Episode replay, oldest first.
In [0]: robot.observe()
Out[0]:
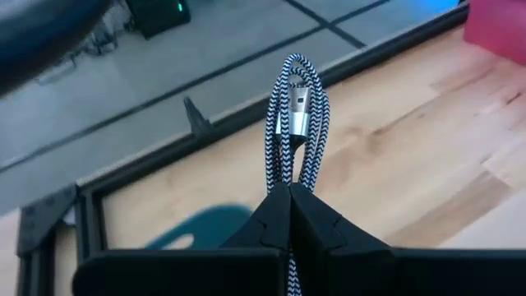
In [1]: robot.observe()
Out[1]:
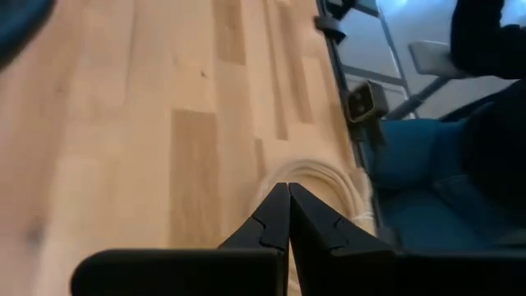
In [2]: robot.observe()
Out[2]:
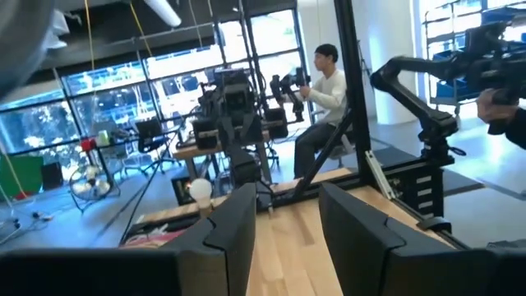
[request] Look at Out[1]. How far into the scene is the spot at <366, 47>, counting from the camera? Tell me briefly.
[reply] Maybe 2.05 m.
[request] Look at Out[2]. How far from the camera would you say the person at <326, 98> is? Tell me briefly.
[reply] Somewhere near 2.19 m.
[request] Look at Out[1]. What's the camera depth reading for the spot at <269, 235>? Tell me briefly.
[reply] Around 0.06 m.
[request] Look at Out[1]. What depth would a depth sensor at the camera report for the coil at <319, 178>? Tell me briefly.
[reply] 0.32 m.
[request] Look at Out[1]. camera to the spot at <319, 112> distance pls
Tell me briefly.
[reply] The spot at <319, 112> sits about 0.36 m away.
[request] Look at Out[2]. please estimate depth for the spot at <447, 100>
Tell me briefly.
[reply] The depth is 3.84 m.
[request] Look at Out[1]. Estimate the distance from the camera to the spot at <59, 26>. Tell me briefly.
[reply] Estimated at 0.26 m.
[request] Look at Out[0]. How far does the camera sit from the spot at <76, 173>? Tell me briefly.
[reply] 1.61 m.
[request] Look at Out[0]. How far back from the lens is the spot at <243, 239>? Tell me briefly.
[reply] 0.06 m or so.
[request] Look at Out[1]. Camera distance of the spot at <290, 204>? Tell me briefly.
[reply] Its depth is about 0.09 m.
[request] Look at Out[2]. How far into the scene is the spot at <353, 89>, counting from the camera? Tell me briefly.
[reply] Close to 0.74 m.
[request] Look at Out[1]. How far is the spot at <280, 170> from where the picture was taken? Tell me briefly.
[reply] The depth is 0.30 m.
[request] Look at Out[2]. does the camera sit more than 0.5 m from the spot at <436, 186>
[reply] Yep.
